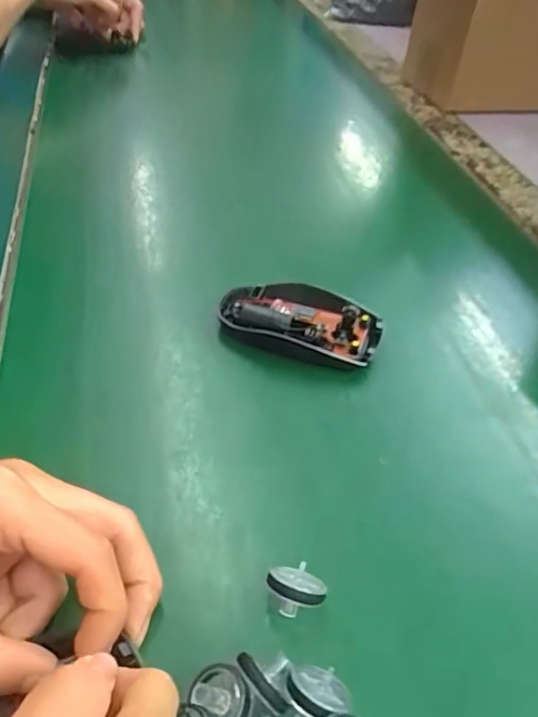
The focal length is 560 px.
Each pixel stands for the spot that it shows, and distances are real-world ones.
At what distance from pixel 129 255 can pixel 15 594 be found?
742 millimetres

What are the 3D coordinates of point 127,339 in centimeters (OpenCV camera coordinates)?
(-24.9, -2.6, 97.4)

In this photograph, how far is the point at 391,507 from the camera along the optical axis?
3.246 ft

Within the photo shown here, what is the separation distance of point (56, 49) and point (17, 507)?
82.8cm

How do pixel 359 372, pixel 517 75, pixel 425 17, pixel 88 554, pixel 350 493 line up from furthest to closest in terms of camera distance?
pixel 350 493
pixel 517 75
pixel 425 17
pixel 359 372
pixel 88 554

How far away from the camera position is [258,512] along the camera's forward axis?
1025mm

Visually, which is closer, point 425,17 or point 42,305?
point 425,17

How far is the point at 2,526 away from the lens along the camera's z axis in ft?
0.587

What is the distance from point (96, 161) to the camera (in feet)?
2.584

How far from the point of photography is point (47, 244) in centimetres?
88.9

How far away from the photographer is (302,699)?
0.179 meters

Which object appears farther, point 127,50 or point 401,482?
point 401,482

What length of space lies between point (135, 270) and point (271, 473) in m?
0.453

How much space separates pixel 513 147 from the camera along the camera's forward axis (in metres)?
0.715

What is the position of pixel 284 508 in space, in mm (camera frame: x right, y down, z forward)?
(28, 295, 1043)

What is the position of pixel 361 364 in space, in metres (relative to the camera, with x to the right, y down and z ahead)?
(0.055, 0.006, 0.336)

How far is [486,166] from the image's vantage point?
1.907 ft

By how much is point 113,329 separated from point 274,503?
0.438 meters

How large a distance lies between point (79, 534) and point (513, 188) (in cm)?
50.4

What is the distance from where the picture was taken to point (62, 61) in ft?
2.677

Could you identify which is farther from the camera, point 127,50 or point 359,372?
point 127,50

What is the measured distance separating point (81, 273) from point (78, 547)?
79.2 cm

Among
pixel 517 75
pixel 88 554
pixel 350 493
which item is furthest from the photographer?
pixel 350 493
